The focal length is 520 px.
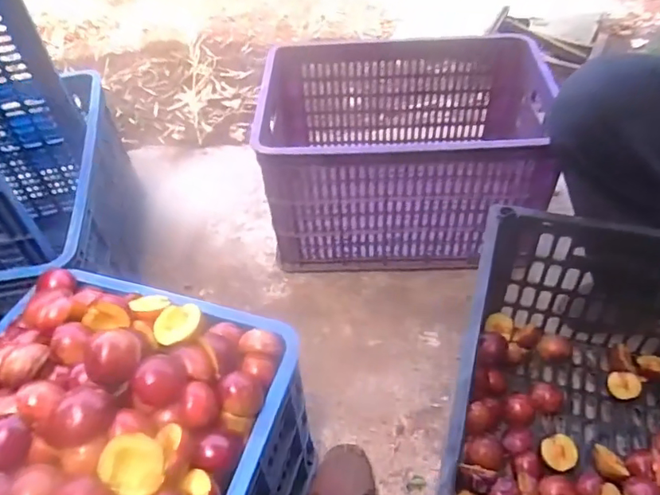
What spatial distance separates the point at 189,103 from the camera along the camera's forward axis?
1.581m

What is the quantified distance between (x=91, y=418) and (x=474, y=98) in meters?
0.957

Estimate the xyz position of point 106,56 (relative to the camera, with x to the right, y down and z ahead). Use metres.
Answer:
(-0.780, -0.665, 1.827)

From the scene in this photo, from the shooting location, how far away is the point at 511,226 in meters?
0.751

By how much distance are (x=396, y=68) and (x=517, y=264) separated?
1.732 ft

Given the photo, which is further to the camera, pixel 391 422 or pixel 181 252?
pixel 181 252

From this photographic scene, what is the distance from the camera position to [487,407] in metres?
0.781

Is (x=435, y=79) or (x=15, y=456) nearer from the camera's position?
(x=15, y=456)

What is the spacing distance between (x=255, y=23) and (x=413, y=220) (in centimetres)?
130.2

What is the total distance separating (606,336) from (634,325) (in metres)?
0.045

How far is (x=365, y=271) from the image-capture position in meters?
1.069

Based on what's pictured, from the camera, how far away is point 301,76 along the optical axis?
3.612 ft

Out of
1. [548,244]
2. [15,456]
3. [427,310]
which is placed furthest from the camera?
[427,310]

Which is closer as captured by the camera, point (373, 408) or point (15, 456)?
point (15, 456)

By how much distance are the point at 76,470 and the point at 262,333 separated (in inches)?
8.66

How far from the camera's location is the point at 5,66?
869 millimetres

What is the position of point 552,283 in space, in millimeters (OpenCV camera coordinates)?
(342, 56, 805)

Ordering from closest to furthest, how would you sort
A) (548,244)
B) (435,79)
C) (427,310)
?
(548,244)
(427,310)
(435,79)

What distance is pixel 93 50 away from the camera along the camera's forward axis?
1.880 meters

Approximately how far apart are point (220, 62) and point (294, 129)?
74.7 cm

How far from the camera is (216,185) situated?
50.21 inches

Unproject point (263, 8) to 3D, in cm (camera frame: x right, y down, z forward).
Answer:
(-25.4, -92.1, 201.9)

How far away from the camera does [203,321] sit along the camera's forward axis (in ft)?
2.058
